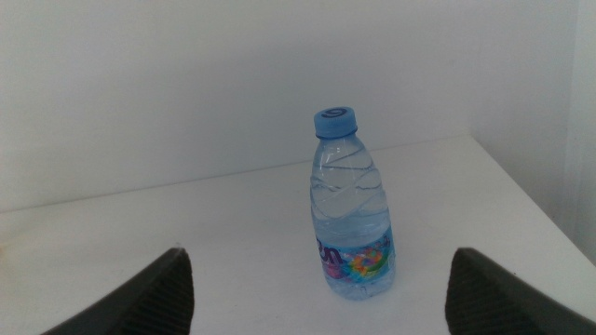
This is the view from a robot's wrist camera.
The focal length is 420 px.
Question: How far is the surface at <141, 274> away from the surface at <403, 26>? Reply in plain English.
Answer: Straight-line distance, the surface at <141, 274> to the surface at <403, 26>: 0.550 meters.

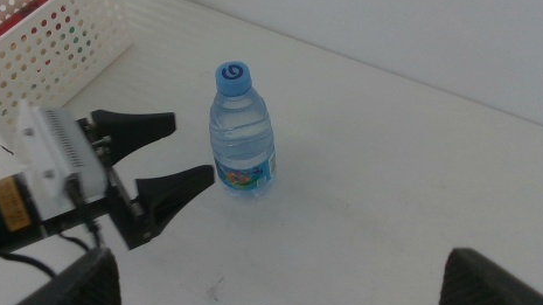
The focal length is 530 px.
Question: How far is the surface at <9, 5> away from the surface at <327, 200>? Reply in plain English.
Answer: Straight-line distance, the surface at <9, 5> to the surface at <327, 200>: 0.516 meters.

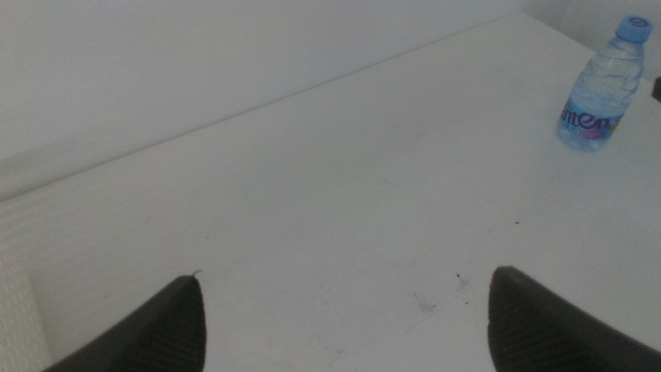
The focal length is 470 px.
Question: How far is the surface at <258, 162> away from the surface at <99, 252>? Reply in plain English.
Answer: Straight-line distance, the surface at <258, 162> to the surface at <99, 252>: 0.216 meters.

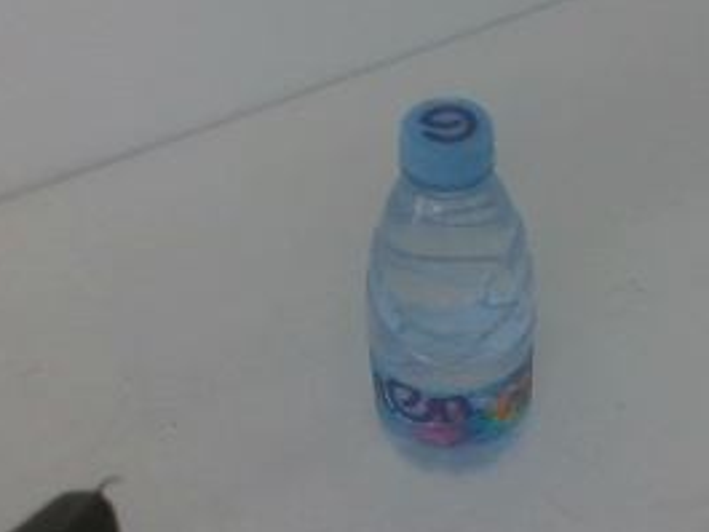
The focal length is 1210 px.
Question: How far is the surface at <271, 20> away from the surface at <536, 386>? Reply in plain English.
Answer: Straight-line distance, the surface at <271, 20> to the surface at <536, 386>: 0.247 meters.

